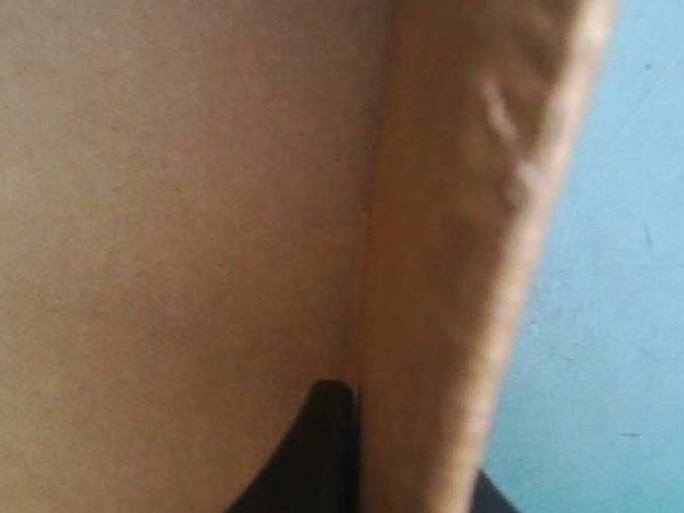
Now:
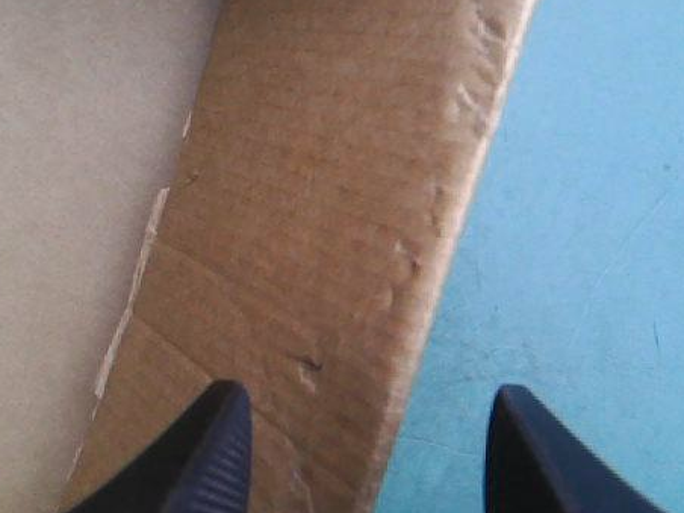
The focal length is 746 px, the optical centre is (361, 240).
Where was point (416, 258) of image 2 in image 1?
moved
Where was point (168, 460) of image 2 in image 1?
on the gripper
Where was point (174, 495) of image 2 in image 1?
on the gripper
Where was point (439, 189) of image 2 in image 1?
moved
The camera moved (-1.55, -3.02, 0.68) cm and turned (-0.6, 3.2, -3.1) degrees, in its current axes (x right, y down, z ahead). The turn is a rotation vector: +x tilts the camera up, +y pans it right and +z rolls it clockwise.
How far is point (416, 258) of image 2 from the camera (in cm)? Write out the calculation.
In image 1: it moved, so can't triangulate
Depth by eye: about 13.1 cm
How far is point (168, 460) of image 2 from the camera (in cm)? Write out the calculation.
In image 1: it moves with the camera, so can't triangulate
Depth by eye: about 9.1 cm
